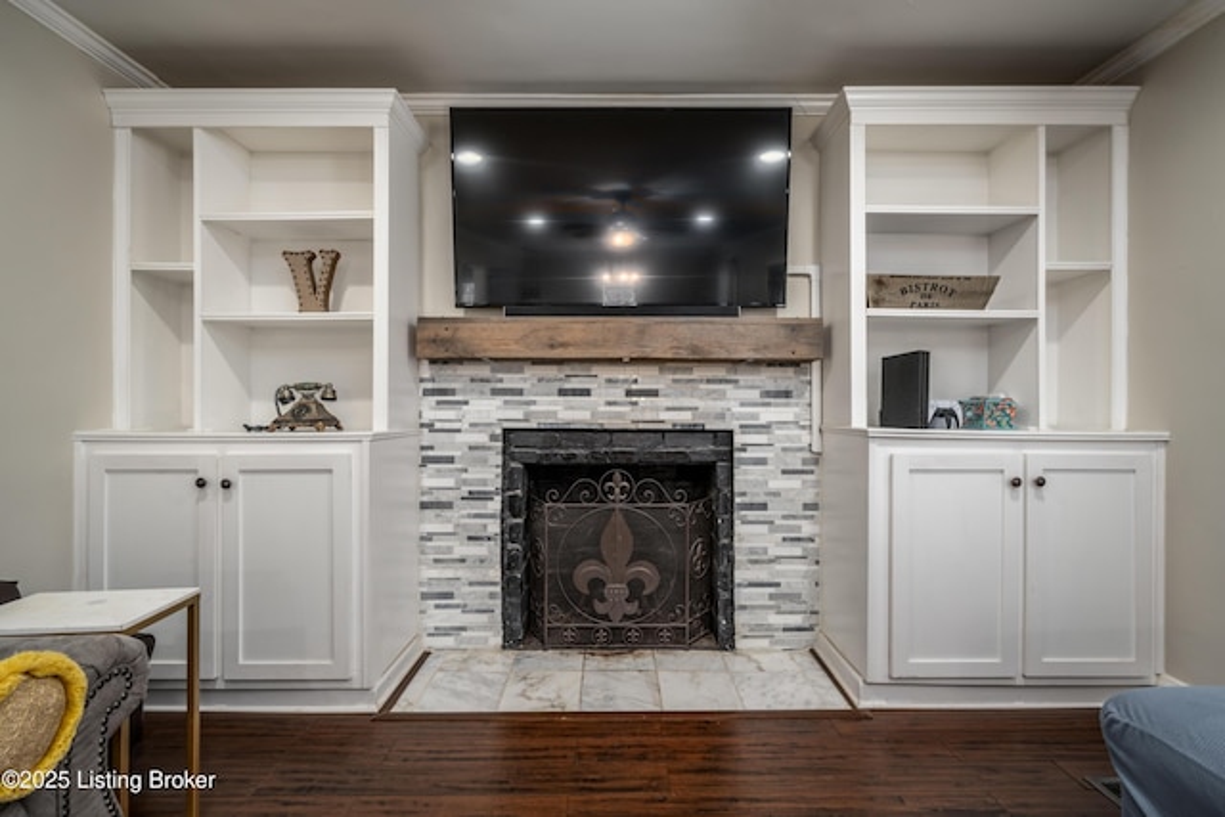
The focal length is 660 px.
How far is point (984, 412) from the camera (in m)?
2.508
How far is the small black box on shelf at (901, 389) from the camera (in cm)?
241.2
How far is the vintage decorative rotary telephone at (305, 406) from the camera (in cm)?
252.0
